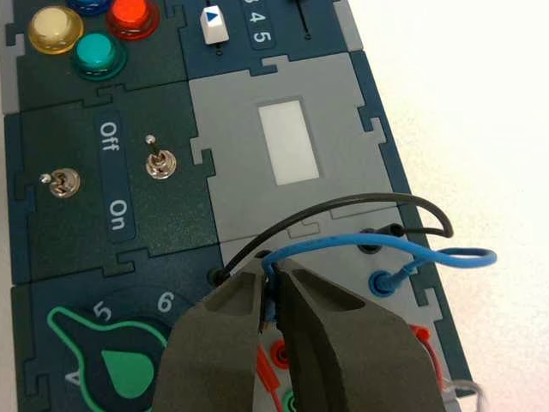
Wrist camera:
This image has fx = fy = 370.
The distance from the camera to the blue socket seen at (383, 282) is 18.3 centimetres.
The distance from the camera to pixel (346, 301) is 9.5 centimetres.
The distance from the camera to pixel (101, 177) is 19.3 centimetres.
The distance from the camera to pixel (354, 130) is 21.3 centimetres.
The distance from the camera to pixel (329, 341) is 7.6 centimetres.
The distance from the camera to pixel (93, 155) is 19.6 centimetres.
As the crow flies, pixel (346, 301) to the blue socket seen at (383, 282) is 9.6 centimetres.
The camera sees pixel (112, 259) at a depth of 18.3 centimetres.
